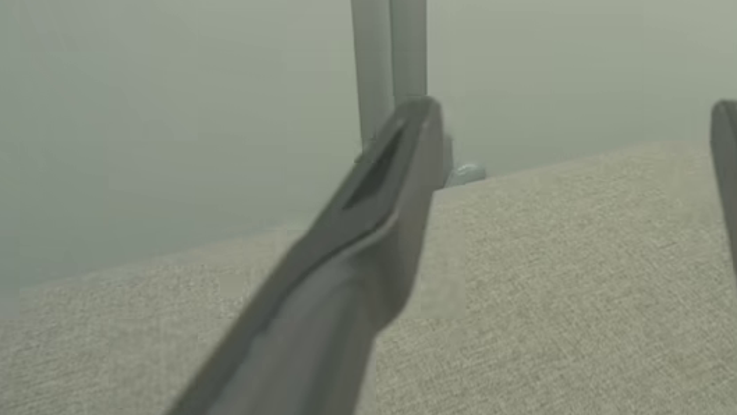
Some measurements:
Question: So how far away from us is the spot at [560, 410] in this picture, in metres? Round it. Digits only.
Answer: 0.22

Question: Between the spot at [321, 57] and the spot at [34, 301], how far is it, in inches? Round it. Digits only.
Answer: 13

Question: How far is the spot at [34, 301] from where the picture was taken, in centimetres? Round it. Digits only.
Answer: 32

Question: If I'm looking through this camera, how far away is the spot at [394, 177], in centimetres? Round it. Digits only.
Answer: 9

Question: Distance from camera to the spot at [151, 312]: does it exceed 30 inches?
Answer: no

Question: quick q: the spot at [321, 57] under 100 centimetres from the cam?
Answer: yes

